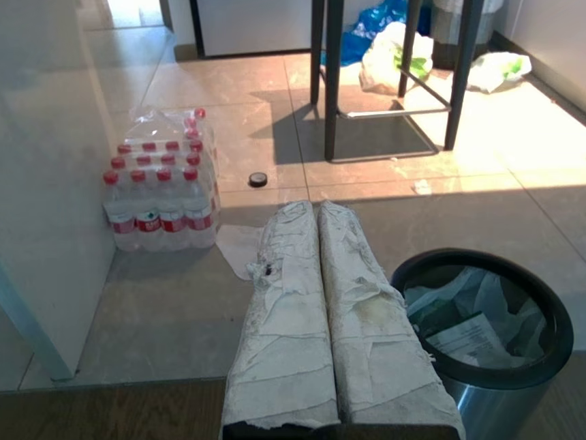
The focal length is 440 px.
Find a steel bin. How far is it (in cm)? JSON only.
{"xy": [486, 376], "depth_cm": 46.5}
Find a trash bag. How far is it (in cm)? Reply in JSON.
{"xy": [473, 317], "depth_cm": 62.5}
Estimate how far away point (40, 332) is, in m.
0.76
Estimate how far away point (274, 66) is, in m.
2.08
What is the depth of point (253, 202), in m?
1.27
